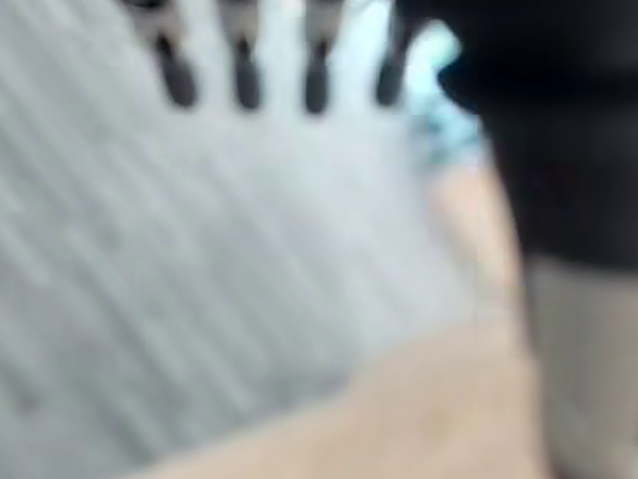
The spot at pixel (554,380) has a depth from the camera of 8 cm.
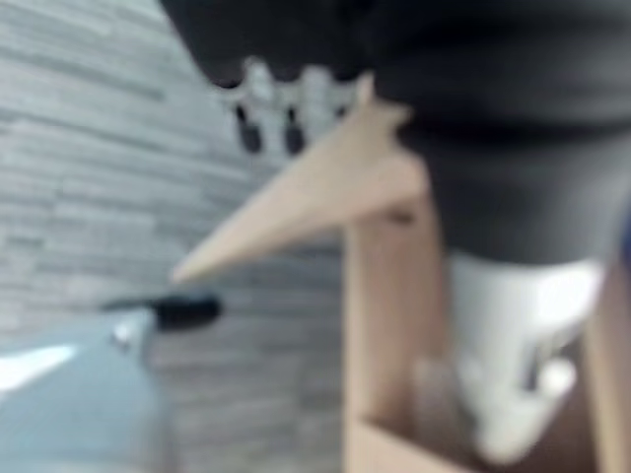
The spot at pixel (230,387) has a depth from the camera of 60 cm.
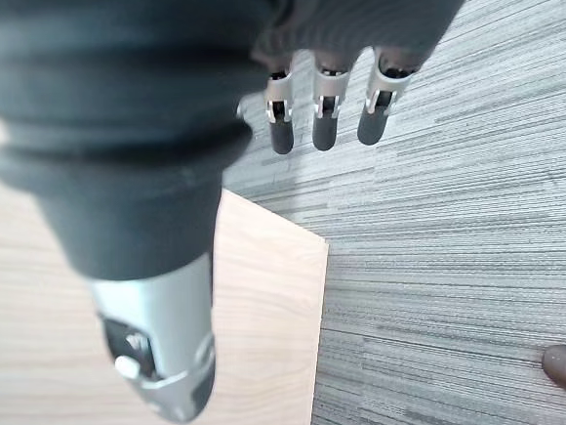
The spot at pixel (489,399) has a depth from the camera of 50 cm.
